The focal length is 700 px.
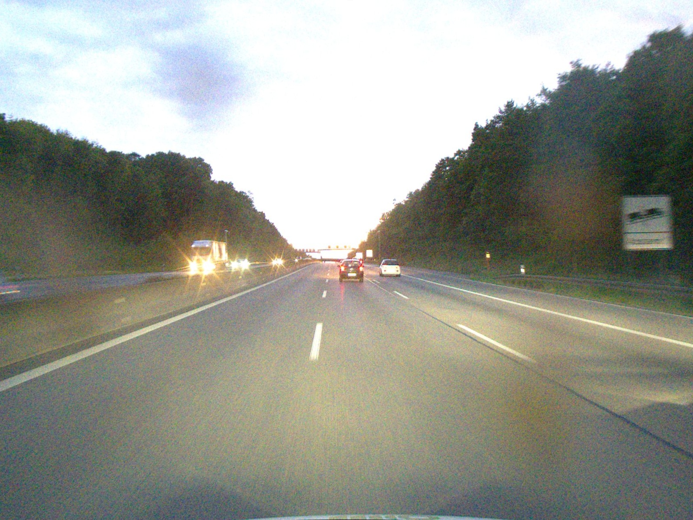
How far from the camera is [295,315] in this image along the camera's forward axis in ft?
62.8

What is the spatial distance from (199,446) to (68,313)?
7633 mm

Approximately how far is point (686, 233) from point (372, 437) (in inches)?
1879

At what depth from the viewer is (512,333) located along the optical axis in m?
15.0

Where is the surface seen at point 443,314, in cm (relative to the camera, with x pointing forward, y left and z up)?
(2004, -278, -149)

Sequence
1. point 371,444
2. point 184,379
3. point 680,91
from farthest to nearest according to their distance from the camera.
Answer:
point 680,91 → point 184,379 → point 371,444

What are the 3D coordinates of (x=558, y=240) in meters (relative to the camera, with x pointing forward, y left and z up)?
(64.22, -19.44, 1.67)

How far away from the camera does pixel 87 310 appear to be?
1344cm

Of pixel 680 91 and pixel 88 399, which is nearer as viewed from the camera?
pixel 88 399

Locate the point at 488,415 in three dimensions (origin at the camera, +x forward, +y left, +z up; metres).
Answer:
(6.99, -1.42, -1.48)

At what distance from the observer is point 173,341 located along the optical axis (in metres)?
12.9

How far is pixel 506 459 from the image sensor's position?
546cm

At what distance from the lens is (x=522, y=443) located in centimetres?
598

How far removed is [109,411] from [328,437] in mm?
2390

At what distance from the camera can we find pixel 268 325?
16183 millimetres

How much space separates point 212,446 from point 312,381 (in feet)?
10.4

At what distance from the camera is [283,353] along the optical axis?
448 inches

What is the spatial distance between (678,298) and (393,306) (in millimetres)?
9689

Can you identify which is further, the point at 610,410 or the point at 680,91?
the point at 680,91

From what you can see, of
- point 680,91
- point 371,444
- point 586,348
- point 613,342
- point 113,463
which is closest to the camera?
point 113,463

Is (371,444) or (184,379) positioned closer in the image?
(371,444)

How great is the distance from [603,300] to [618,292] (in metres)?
1.66

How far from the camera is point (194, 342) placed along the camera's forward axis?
12709 mm
